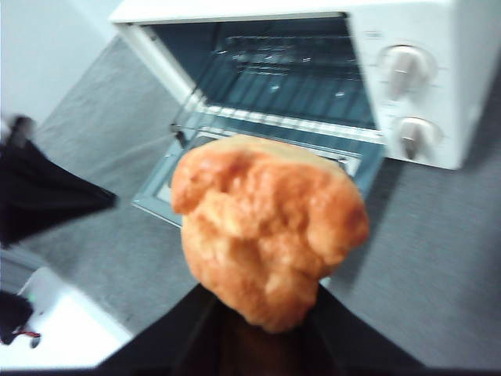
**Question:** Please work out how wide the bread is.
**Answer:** 4.6 cm

